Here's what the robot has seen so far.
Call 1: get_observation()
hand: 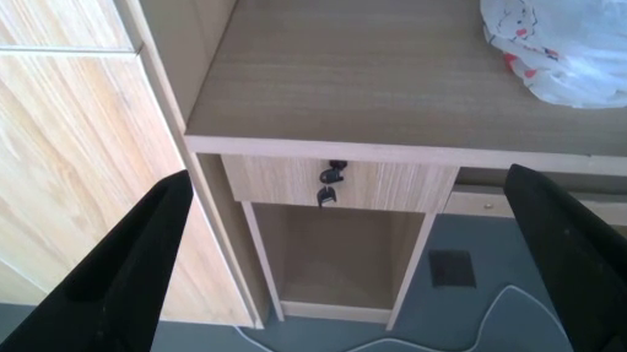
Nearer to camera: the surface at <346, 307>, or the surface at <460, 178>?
Of the surface at <346, 307> and the surface at <460, 178>, the shallower in depth is the surface at <460, 178>.

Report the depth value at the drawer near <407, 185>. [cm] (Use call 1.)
The distance between the camera and the drawer near <407, 185> comes out to 52.5cm.

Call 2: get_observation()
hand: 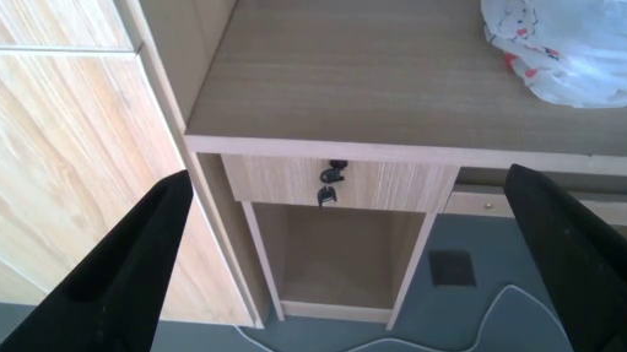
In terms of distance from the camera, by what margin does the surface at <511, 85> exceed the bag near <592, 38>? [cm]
Taking the bag near <592, 38> as the reference, the surface at <511, 85> is farther away by 10.6cm.

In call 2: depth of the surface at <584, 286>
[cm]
The surface at <584, 286> sits 9.2cm from the camera.

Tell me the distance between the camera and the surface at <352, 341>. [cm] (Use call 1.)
The camera is separated from the surface at <352, 341> by 102.6cm.

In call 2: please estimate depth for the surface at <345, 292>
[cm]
The scene depth at the surface at <345, 292> is 97.1cm.

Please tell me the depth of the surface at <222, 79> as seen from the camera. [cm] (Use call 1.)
Seen from the camera, the surface at <222, 79> lies at a depth of 53.2cm.

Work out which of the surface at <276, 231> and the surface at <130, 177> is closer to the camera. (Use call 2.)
In the depth comparison of the surface at <276, 231> and the surface at <130, 177>, the closer one is the surface at <130, 177>.

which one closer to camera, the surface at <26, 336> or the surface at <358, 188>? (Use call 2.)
Looking at the surface at <26, 336> and the surface at <358, 188>, what sits nearer the lens is the surface at <26, 336>.

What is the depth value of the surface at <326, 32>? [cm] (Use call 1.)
The distance between the camera and the surface at <326, 32> comes out to 58.6cm.

